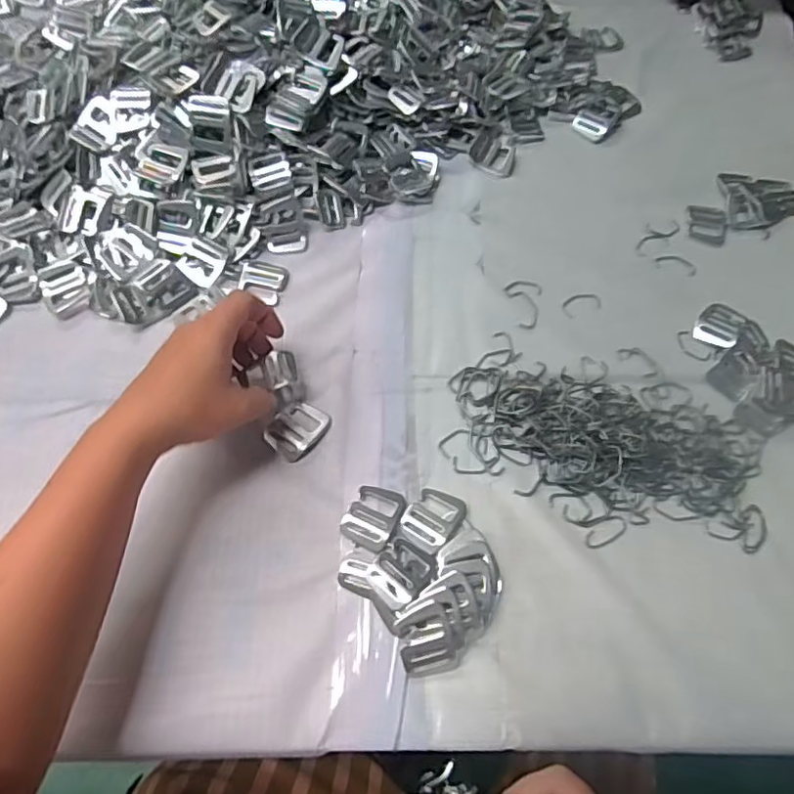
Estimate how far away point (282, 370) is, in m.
0.444
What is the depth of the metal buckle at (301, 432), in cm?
44.9
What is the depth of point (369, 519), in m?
0.415
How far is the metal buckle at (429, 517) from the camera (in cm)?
42.2
